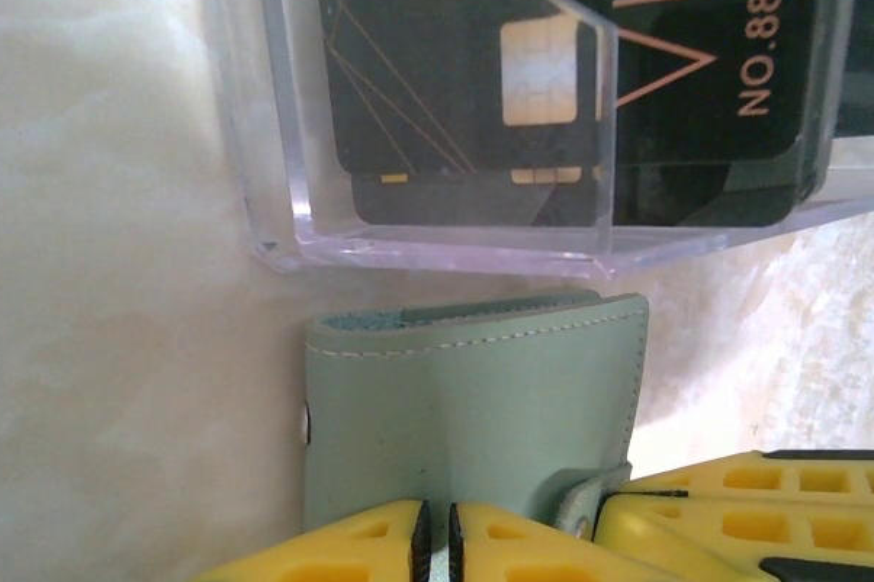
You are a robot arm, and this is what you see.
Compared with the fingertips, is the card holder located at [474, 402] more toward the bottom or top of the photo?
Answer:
top
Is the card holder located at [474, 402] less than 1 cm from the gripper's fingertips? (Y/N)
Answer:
N
